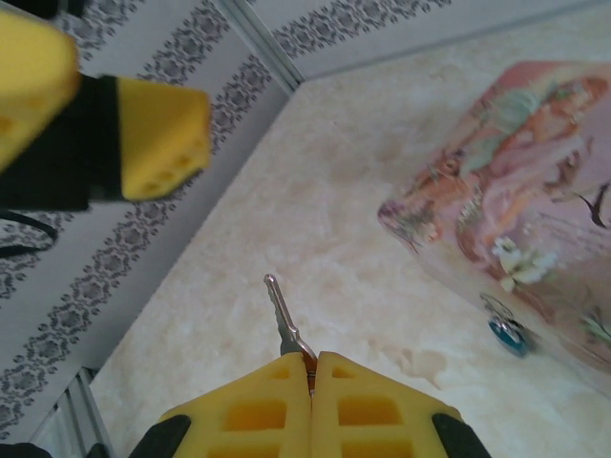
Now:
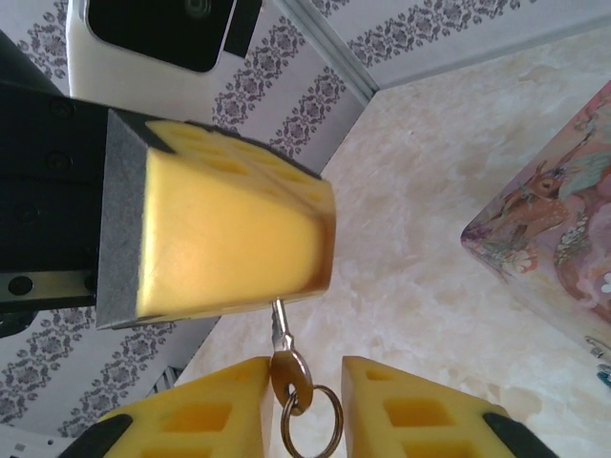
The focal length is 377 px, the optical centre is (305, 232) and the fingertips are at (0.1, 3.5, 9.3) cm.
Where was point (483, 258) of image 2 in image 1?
[397, 231]
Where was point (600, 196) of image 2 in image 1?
[492, 173]
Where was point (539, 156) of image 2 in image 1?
[445, 141]
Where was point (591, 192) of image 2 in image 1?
[485, 170]
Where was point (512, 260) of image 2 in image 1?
[421, 232]
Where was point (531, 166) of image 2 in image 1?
[438, 149]
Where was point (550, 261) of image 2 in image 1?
[452, 231]
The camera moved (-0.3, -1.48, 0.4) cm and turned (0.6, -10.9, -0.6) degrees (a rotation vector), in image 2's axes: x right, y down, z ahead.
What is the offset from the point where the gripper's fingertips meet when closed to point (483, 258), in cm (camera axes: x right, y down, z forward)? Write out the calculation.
Same point in image 1: (397, 231)
Lens distortion: small
With the camera's turn undone = (397, 231) rotated by (-0.6, 10.9, 0.6) degrees = (478, 236)
Disparity in y = 236 - 258 = -22 px
Pixels from centre = 236 - 232 = 4 px
Depth = (focal length * move down - pixels from centre * move ahead) / disparity = (377 * (-1.48) - 4 * 0.4) / (-22) = (-557.96 - 1.6) / (-22) = -559.56 / (-22) = 25.4 cm
Right of the camera = (x - centre x) * depth / focal length = (483 - 305) * 25.4 / 377 = 12.0 cm
Down from the camera = (y - centre y) * depth / focal length = (258 - 232) * 25.4 / 377 = 1.8 cm
From the fingertips = (right, down, depth) - fingertips = (12.0, 1.8, 25.4) - (0.1, 3.5, 9.3) = (11.9, -1.7, 16.1) cm
Is that point where the fingertips would close? no
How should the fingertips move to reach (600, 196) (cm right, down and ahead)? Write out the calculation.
Same point in image 1: (492, 173)
Lens distortion: small
With the camera's turn undone = (492, 173) rotated by (-0.6, 10.9, 0.6) degrees = (592, 172)
Disparity in y = 172 - 196 = -24 px
Pixels from centre = 172 - 232 = -60 px
Depth = (focal length * move down - pixels from centre * move ahead) / disparity = (377 * (-1.48) - (-60) * 0.4) / (-24) = (-557.96 - (-24)) / (-24) = -533.96 / (-24) = 22.2 cm
Right of the camera: about 17.7 cm
Down from the camera: about -2.2 cm
From the fingertips = (right, down, depth) - fingertips = (17.7, -2.2, 22.2) - (0.1, 3.5, 9.3) = (17.6, -5.7, 12.9) cm
Is that point where the fingertips would close? no
